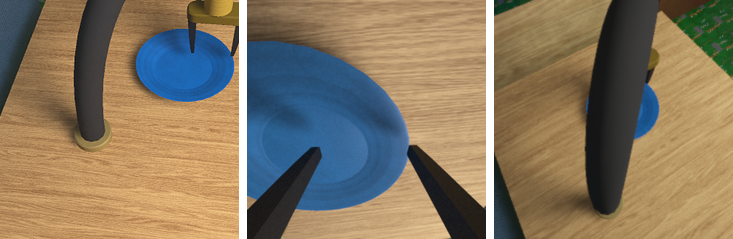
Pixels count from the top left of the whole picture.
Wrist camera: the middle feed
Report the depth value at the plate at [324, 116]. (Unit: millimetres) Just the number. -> 105
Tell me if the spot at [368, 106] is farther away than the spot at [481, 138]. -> no
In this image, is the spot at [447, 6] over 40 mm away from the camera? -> yes
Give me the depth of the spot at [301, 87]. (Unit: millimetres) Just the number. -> 83
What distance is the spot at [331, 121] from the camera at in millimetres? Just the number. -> 109
